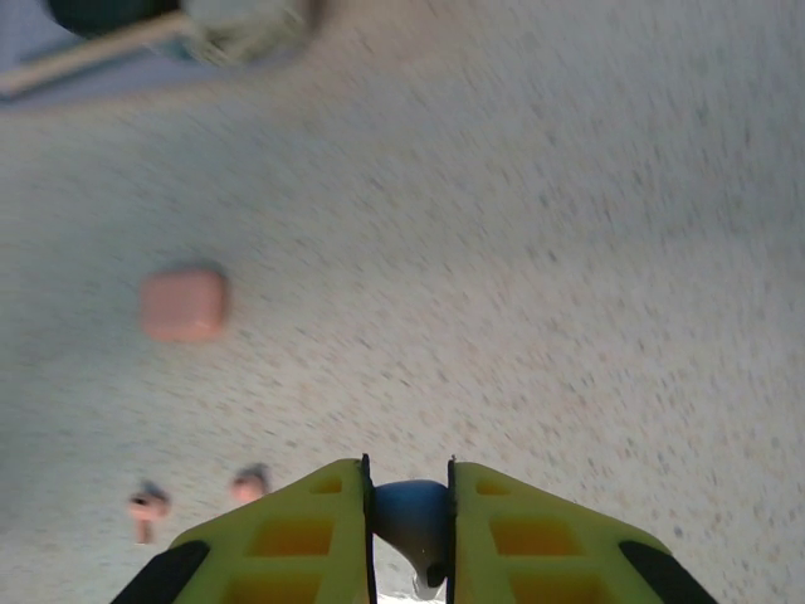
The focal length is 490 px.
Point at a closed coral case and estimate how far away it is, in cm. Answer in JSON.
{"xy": [184, 303], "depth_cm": 30.1}
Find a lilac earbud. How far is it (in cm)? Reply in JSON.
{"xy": [411, 519], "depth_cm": 8.3}
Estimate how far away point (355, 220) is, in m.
0.30
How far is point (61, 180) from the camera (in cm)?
37.8
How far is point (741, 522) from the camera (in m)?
0.22
